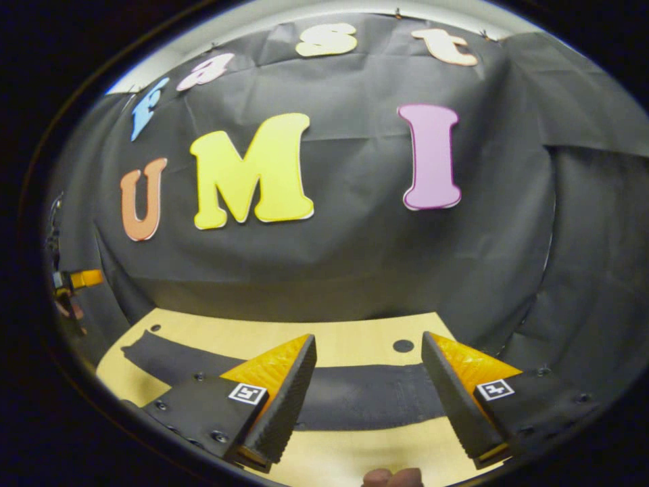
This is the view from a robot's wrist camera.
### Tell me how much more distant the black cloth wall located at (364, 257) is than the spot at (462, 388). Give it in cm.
about 46.5 cm

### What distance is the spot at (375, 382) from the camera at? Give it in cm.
about 37.1 cm

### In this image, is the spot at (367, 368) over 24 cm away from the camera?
yes

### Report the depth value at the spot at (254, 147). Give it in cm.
about 48.7 cm

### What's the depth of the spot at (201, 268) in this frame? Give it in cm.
about 58.1 cm

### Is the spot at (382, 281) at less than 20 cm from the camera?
no

